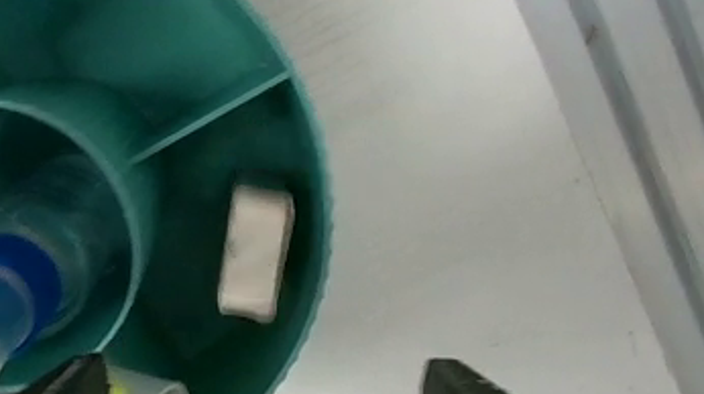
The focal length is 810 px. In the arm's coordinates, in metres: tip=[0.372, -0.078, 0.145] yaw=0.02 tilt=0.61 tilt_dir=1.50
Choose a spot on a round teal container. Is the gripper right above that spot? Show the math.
Round teal container: at (53, 27)
Spot straight below the gripper: (250, 286)
Gap right in the image ≈ -0.057 m
Gap up in the image ≈ 0.068 m
Image right, in the arm's axes = (cos(yaw), sin(yaw)) = (cos(0.02), sin(0.02)) = (1.000, 0.020)
Image up, in the arm's axes = (-sin(yaw), cos(yaw)) = (-0.020, 1.000)
Move = gap right × image right + gap up × image up = -0.057 × (1.000, 0.020) + 0.068 × (-0.020, 1.000) = (-0.058, 0.067) m
New position = tip + move = (0.372, -0.078) + (-0.058, 0.067) = (0.314, -0.011) m
Length of the move = √((-0.058)² + 0.067²) = 0.089 m
Lined up (within 0.02 m)? 0.089 ≥ 0.02, so no
